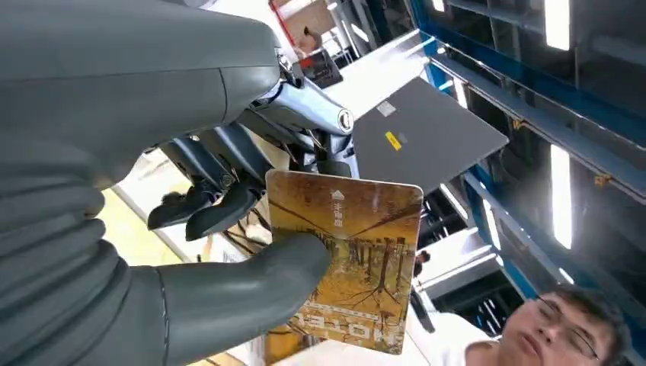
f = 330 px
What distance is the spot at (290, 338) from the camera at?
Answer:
0.543 m.
